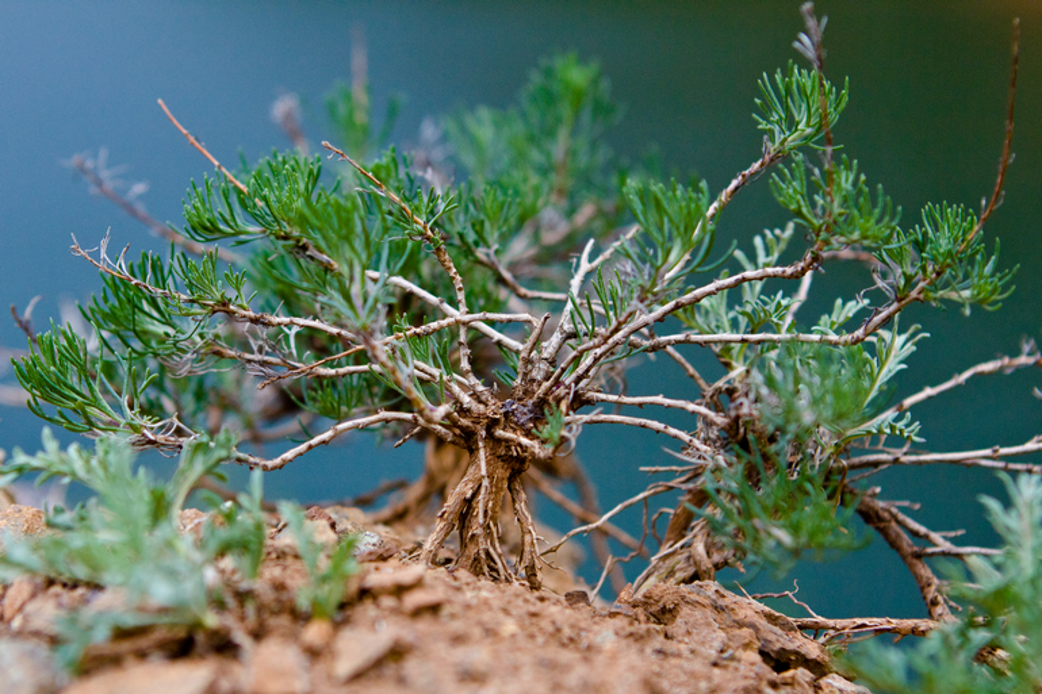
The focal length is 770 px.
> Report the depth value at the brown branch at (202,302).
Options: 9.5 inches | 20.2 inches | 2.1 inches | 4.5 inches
9.5 inches
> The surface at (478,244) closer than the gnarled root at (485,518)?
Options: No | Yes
No
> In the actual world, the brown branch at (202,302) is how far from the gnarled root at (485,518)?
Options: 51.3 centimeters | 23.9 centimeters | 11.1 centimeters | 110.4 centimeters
11.1 centimeters
